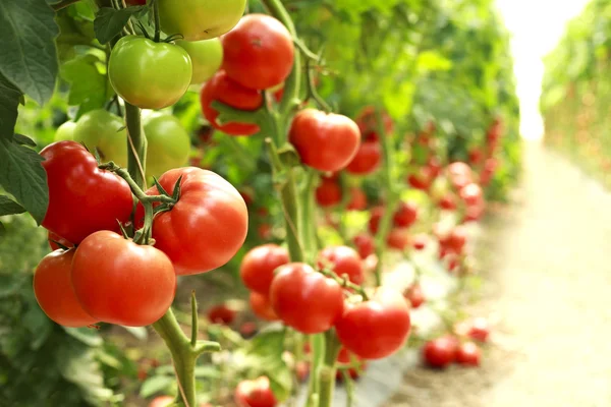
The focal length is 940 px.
**Question:** i need the depth for the truss of tomatoes located at <119, 259>
(in centimetres)
**Answer:** ~65.2 cm.

**Question:** How far away does the green tomato located at <149, 72> sit from the point where this was shot? (in centimetres)
**Answer:** ~68.0 cm.

**Question:** does the red tomato located at <200, 221> exceed 39 cm in distance from the camera
Return a boolean.
**Answer:** True

**Question:** Please tell me the depth of pixel <222, 21> as seen from the camera. (in centimetres)
**Answer:** ~71.2 cm.

**Question:** How far off is pixel <54, 156> from whoever took this picture? (in centimetres)
**Answer:** ~69.1 cm.

**Question:** At what distance from the camera does pixel <241, 69> appear? (in centimetres)
**Answer:** ~94.8 cm.

**Question:** Depth estimate for pixel <9, 62>, please. (in centimetres)
**Answer:** ~60.2 cm.

